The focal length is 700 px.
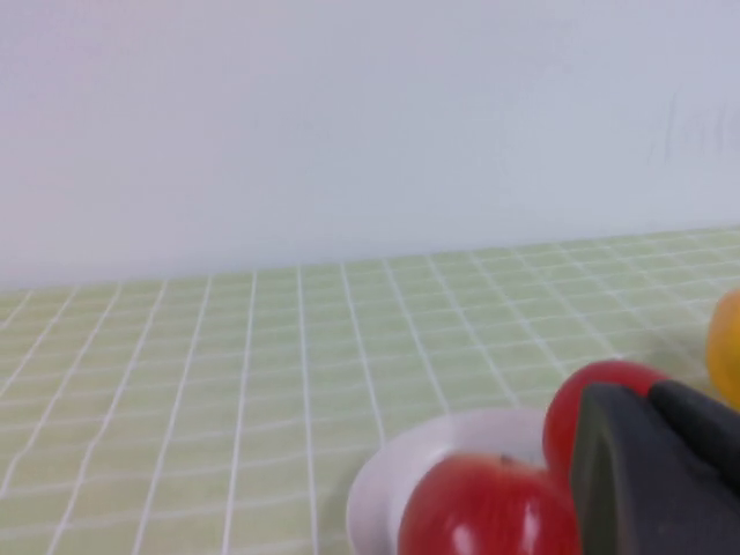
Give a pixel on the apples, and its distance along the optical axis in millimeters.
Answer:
(486, 509), 276 millimeters

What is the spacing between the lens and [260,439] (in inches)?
18.34

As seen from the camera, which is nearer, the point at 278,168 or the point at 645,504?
the point at 645,504

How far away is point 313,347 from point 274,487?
183 millimetres

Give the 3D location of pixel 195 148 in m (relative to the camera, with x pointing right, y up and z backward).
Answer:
(-0.169, 0.138, -0.700)

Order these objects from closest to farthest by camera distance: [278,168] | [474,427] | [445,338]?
[474,427], [445,338], [278,168]

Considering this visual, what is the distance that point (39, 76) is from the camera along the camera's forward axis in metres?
0.659

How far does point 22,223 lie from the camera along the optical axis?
720 millimetres

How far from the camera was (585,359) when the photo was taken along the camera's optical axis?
0.533 metres

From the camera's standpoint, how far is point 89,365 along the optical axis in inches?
23.20

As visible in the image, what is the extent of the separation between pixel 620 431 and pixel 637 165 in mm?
730

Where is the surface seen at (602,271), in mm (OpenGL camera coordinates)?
(235, 16, -695)

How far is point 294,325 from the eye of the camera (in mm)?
632

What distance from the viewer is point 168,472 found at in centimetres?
44.1

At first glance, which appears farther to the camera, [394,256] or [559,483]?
[394,256]

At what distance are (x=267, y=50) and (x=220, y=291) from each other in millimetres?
245

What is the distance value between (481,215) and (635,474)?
2.293ft

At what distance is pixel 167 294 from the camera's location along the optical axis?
28.74 inches
